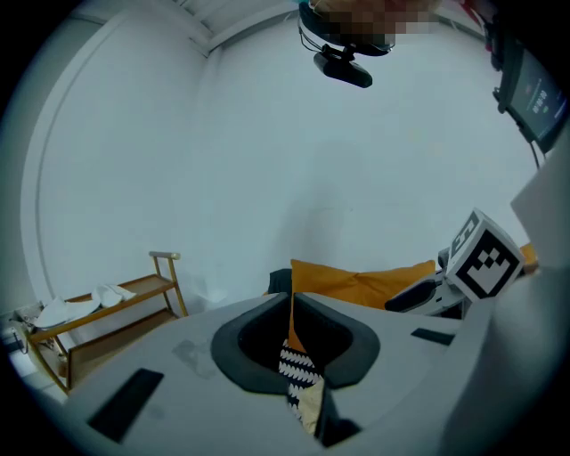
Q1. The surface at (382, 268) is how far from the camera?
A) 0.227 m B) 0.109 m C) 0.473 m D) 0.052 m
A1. C) 0.473 m

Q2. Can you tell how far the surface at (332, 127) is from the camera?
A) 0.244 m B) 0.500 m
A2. B) 0.500 m

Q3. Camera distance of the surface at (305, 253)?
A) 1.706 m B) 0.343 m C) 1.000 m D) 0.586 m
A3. D) 0.586 m

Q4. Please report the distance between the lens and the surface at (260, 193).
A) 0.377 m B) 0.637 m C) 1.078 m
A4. B) 0.637 m

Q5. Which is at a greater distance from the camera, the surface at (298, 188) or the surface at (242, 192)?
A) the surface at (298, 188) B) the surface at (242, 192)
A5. B) the surface at (242, 192)

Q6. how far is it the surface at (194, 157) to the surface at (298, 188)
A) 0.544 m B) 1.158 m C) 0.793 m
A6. C) 0.793 m

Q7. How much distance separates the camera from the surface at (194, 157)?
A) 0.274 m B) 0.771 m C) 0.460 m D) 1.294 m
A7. B) 0.771 m

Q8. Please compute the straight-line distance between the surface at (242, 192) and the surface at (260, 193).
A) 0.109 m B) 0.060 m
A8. A) 0.109 m

